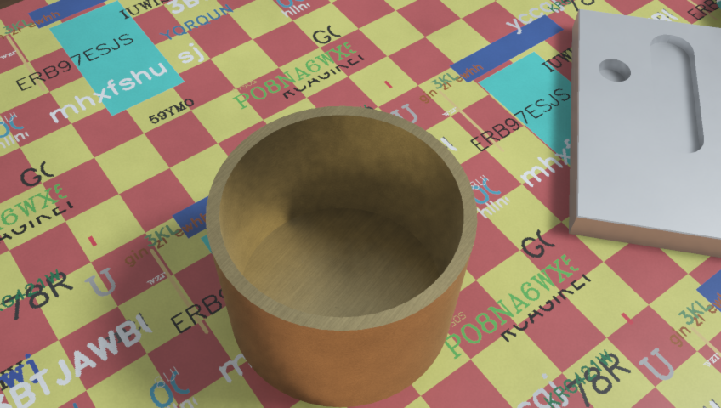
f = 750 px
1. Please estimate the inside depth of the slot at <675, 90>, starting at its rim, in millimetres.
6 mm
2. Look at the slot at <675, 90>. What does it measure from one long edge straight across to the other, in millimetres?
23 mm
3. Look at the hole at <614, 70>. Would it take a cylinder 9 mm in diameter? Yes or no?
Yes
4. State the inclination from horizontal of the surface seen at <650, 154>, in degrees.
0°
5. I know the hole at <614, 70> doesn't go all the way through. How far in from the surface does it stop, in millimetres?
8 mm
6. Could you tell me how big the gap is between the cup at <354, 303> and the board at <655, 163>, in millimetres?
62 mm
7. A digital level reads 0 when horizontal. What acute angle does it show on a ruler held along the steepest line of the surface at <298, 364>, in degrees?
90°
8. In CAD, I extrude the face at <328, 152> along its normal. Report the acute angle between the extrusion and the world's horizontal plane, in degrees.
0°
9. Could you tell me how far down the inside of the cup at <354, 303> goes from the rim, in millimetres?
63 mm
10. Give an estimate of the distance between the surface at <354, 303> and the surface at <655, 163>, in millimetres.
156 mm
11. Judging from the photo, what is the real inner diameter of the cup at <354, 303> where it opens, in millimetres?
85 mm
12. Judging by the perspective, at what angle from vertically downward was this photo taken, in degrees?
35°
